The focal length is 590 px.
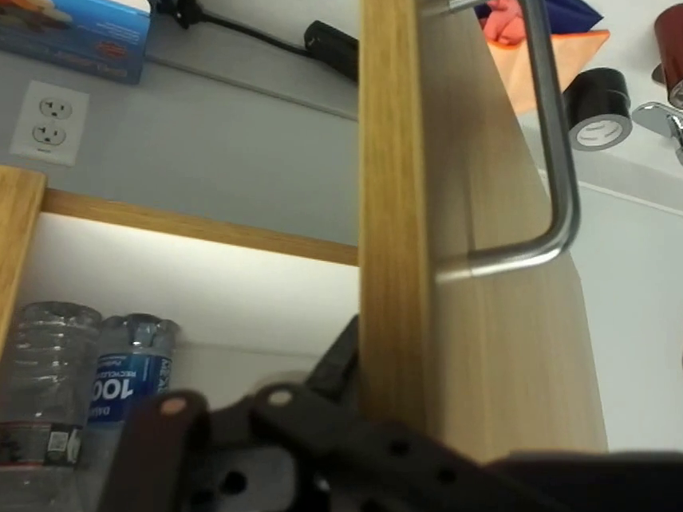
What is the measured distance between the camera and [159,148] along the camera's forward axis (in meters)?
0.838

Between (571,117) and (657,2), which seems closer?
(657,2)

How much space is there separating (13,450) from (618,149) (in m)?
1.155

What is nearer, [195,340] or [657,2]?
[195,340]

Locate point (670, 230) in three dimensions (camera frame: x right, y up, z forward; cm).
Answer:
(73.0, 5.5, 122.5)

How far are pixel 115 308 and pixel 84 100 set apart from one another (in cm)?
36.3

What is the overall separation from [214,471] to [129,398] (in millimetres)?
531

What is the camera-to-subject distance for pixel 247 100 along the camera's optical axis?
916 millimetres

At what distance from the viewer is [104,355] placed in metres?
0.601

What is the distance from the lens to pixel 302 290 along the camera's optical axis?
538 mm

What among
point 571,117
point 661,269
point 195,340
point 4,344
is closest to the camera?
point 4,344

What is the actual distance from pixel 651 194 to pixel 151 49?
1.027 m

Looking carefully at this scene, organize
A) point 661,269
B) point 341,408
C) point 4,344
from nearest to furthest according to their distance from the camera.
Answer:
point 341,408
point 4,344
point 661,269

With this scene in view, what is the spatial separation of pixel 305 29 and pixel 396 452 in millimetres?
920

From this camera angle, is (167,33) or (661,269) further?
(661,269)

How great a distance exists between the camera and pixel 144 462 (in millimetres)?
97

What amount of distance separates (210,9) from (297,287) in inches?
22.00

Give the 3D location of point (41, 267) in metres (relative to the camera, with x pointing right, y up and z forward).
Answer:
(-0.233, -0.009, 0.493)

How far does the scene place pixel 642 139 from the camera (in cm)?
114.4

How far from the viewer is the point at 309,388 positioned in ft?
0.378

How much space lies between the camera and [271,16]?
900mm

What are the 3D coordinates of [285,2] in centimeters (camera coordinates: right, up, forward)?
(-8.1, 37.4, 87.6)

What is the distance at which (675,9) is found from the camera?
0.849 metres
